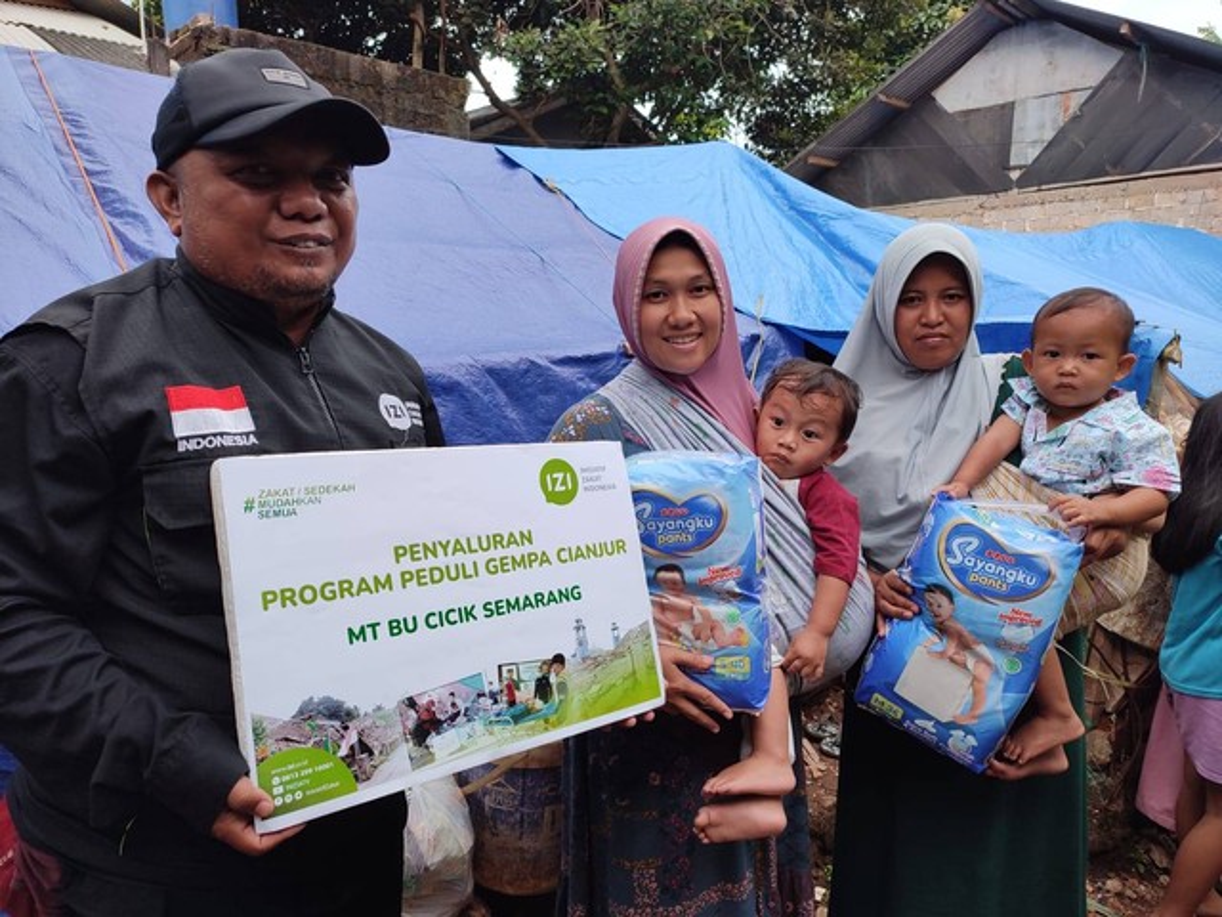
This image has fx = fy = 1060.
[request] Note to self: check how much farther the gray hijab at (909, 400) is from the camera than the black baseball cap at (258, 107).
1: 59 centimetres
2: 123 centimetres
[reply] 1
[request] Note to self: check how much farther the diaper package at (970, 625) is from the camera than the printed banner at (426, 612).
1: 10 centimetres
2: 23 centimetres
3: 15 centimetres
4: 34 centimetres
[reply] 4
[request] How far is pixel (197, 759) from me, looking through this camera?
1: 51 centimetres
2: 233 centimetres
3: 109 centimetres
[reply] 3
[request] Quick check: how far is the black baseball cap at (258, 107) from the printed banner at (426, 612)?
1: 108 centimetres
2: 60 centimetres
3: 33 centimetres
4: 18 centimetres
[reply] 2
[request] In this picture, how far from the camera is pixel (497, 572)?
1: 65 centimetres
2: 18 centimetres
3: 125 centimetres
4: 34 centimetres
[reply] 3
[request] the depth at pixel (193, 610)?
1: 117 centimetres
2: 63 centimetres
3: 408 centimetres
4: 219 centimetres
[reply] 1
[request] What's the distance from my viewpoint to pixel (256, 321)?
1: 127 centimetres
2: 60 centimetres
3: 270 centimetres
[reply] 1
